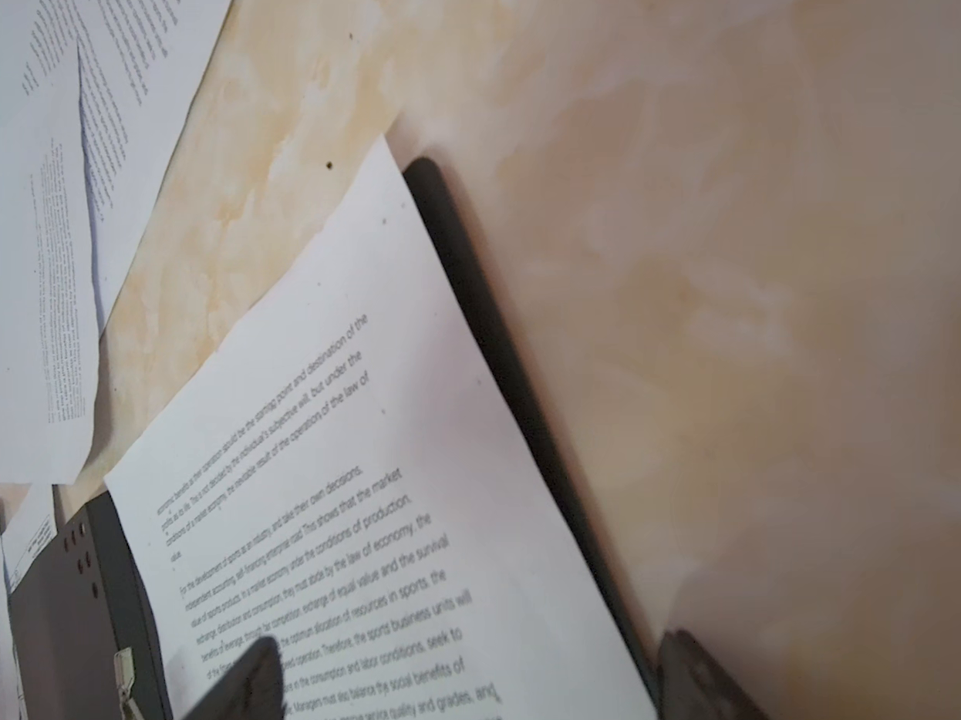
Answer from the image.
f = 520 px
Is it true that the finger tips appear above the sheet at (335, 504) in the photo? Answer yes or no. no
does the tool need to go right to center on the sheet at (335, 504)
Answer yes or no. no
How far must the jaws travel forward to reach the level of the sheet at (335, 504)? about 56mm
